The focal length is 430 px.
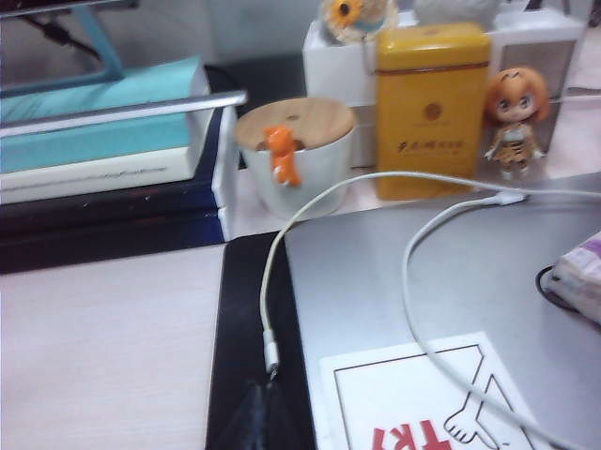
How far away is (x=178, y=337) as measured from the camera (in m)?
0.28

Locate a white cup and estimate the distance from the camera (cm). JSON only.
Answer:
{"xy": [296, 169], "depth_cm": 33.9}

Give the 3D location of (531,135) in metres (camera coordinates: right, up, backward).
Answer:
(0.193, 0.076, -0.367)

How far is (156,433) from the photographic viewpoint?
231mm

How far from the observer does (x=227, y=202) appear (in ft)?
1.24

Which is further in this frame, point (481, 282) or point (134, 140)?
point (134, 140)

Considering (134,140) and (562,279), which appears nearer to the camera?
(562,279)

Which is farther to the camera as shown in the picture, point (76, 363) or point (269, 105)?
point (269, 105)

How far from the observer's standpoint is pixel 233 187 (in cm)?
41.4

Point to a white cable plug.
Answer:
(270, 358)

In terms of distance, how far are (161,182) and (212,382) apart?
0.19 m

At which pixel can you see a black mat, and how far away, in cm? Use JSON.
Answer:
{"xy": [249, 310], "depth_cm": 29.1}

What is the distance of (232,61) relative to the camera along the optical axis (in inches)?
22.31

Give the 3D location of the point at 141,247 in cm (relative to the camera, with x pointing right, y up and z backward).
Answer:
(-13.9, -2.0, -36.3)

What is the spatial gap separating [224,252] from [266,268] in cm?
5.9

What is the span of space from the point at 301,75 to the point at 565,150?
33.4cm

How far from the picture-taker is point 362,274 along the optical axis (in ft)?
0.94

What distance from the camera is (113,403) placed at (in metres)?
0.25

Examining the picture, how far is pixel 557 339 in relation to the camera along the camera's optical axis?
9.17 inches
